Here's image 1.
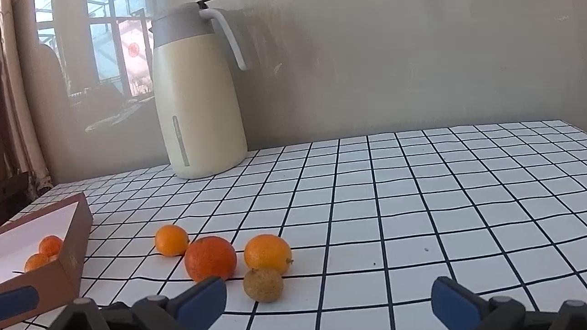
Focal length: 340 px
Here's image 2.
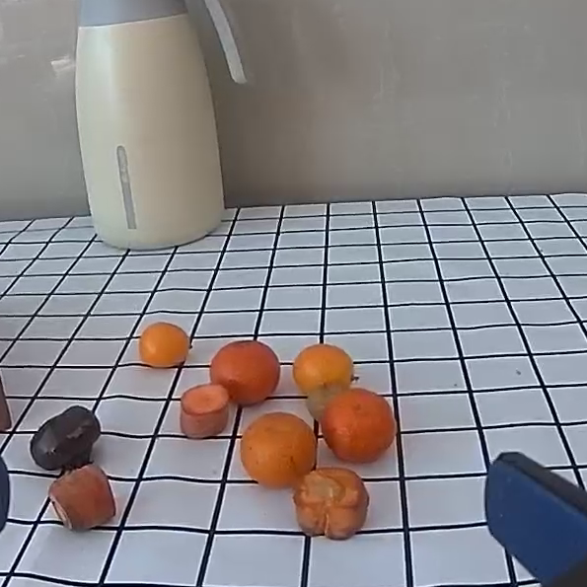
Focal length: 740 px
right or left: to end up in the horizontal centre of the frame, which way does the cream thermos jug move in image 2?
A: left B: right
B
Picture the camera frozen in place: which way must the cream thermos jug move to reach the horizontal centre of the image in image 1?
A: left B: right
B
